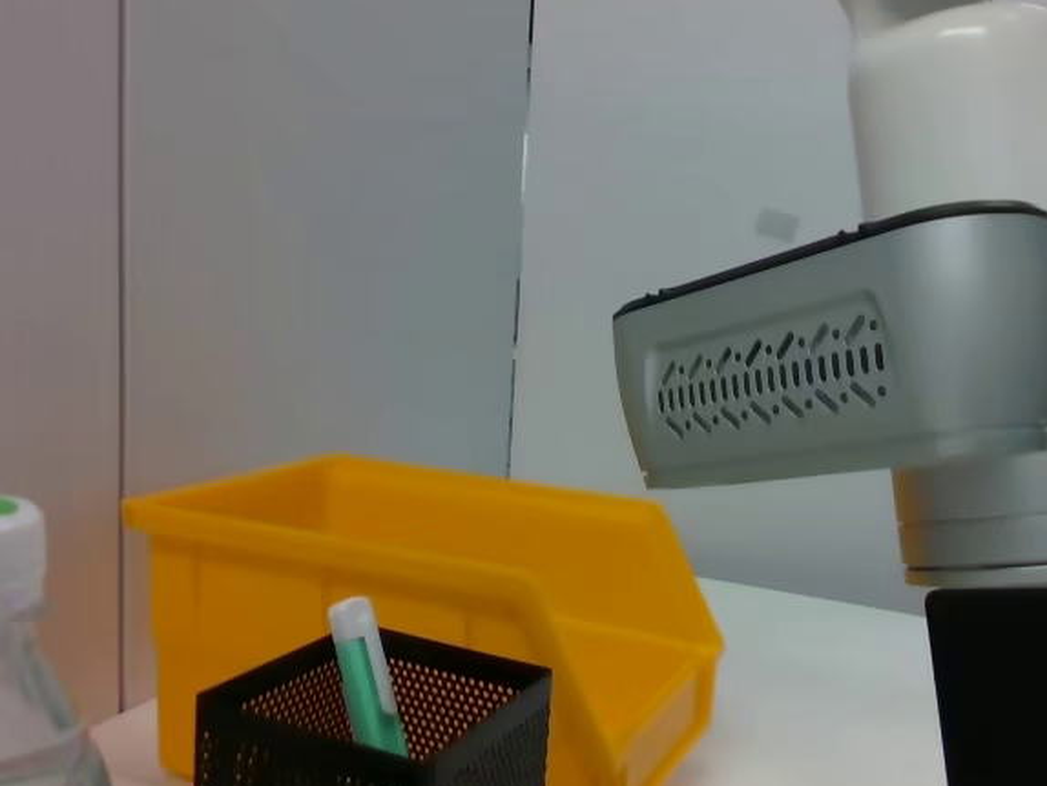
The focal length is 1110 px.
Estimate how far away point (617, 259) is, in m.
0.880
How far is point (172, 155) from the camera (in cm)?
53.5
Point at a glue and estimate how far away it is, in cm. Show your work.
Pixel: (369, 675)
Endpoints: (343, 684), (389, 673)
Apparent size = sqrt((389 - 343)**2 + (684 - 673)**2) = 47 px
Physical size ~ 1.4 cm
Depth = focal length * physical size / apparent size = 1110 * 1.4 / 47 = 33.1 cm
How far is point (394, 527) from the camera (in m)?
0.555
